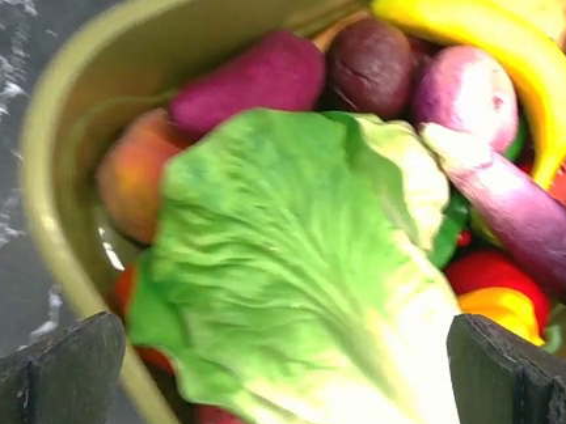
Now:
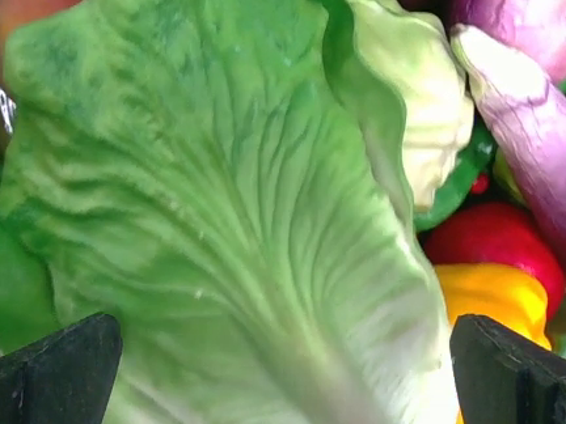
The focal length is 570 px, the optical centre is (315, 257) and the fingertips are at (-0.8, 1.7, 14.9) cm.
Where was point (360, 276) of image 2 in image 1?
[396, 279]
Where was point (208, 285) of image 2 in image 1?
[302, 296]
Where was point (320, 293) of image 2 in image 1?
[373, 291]
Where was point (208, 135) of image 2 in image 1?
[290, 203]
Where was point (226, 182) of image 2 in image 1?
[305, 229]
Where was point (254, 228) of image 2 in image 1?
[326, 255]
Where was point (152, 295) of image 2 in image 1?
[265, 311]
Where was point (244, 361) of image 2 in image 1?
[330, 346]
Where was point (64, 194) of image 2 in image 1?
[203, 255]
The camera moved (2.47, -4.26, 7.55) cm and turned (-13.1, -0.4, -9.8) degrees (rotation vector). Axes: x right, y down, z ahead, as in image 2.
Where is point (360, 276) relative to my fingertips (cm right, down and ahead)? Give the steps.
Same point in image 1: (396, 279)
Lens distortion: small
Without the rotation = (396, 279) rotated by (13.1, 0.4, 9.8) degrees = (408, 162)
Shift in y = 162 - 276 = -114 px
Pixels from centre = 162 - 257 = -95 px
Depth = (focal length * move down - pixels from centre * move ahead) / shift = (570 * (-4.26) - (-95) * 7.55) / (-114) = (-2428.2 - (-717.25)) / (-114) = -1710.95 / (-114) = 15.0 cm
Right of the camera = (x - centre x) * depth / focal length = (360 - 315) * 15.0 / 570 = 1.2 cm
Down from the camera = (y - centre y) * depth / focal length = (276 - 257) * 15.0 / 570 = 0.5 cm
Offset = (right, down, depth) - fingertips = (1.2, 0.5, 15.0) - (-0.8, 1.7, 14.9) = (2.0, -1.2, 0.1) cm
Between the fingers? maybe
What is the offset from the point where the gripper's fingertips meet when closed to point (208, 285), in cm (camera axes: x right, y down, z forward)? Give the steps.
Same point in image 1: (302, 296)
Lens distortion: small
Without the rotation = (302, 296) rotated by (13.1, 0.4, 9.8) degrees = (311, 163)
Shift in y = 163 - 285 = -122 px
Pixels from centre = 163 - 257 = -94 px
Depth = (focal length * move down - pixels from centre * move ahead) / shift = (570 * (-4.26) - (-94) * 7.55) / (-122) = (-2428.2 - (-709.7)) / (-122) = -1718.5 / (-122) = 14.1 cm
Right of the camera = (x - centre x) * depth / focal length = (208 - 315) * 14.1 / 570 = -2.6 cm
Down from the camera = (y - centre y) * depth / focal length = (285 - 257) * 14.1 / 570 = 0.7 cm
Offset = (right, down, depth) - fingertips = (-2.6, 0.7, 14.1) - (-0.8, 1.7, 14.9) = (-1.8, -1.0, -0.8) cm
Between the fingers? maybe
